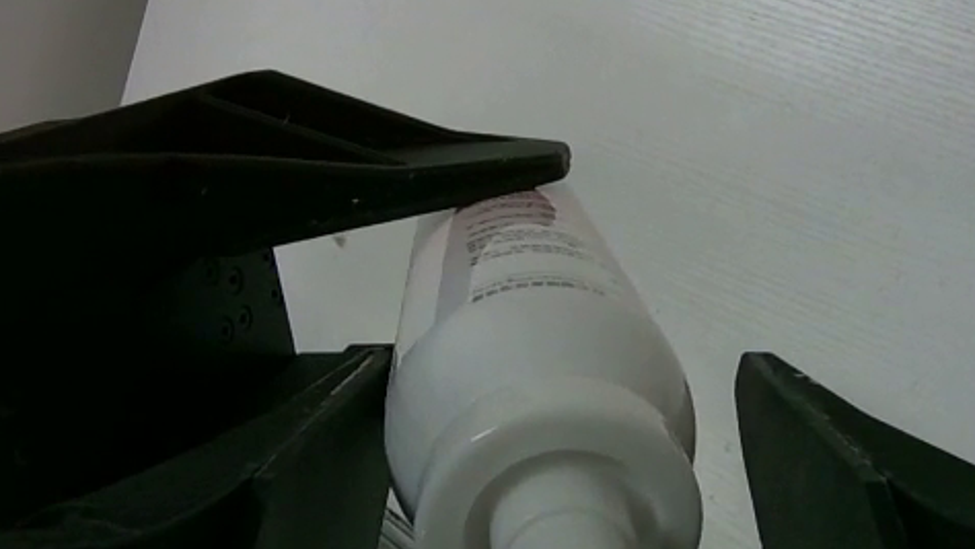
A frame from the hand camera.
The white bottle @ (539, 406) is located 6 cm from the end effector's fingertips.
